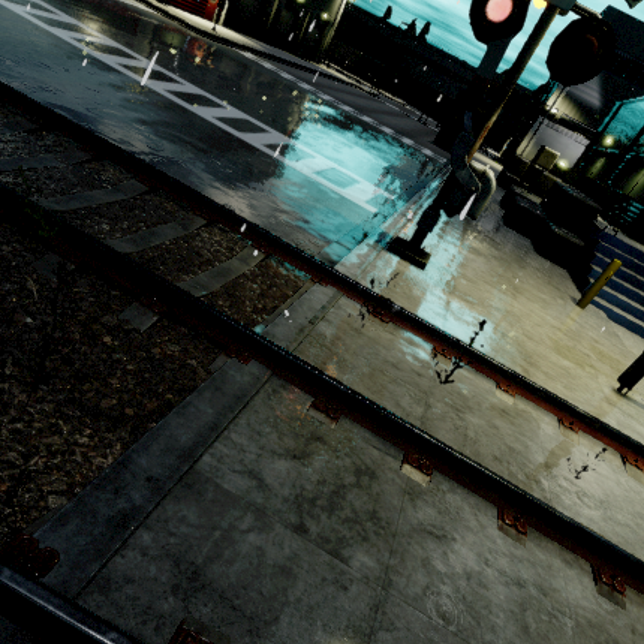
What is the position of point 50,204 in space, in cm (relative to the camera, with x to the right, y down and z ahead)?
(-256, -110, 454)

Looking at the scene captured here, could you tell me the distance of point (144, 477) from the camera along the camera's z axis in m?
2.50

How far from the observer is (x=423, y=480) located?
3476 mm

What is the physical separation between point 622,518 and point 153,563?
407cm

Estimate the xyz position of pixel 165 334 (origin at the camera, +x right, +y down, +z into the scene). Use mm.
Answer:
(-1206, 105, 3676)

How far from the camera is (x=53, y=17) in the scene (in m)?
13.1

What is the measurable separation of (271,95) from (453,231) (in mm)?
11774

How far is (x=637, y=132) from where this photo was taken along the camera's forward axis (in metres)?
20.9

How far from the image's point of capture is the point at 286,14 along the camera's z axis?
4656cm

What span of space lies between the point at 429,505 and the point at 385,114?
1650 inches

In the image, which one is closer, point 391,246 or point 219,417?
point 219,417

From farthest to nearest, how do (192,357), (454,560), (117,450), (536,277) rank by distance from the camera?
(536,277) → (192,357) → (454,560) → (117,450)

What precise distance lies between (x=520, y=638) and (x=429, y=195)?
12824mm

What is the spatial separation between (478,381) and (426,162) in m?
20.7

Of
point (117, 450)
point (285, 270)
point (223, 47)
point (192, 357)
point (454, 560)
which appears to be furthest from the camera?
point (223, 47)

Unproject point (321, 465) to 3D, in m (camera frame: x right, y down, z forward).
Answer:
(-0.01, 0.96, 3.17)

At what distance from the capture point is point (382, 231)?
28.3 ft

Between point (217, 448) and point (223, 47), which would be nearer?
point (217, 448)

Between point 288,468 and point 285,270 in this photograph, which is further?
point 285,270

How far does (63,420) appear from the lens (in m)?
2.78

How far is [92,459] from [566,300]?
34.6 feet

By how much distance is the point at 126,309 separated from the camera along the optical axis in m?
3.68

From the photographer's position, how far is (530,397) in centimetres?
539
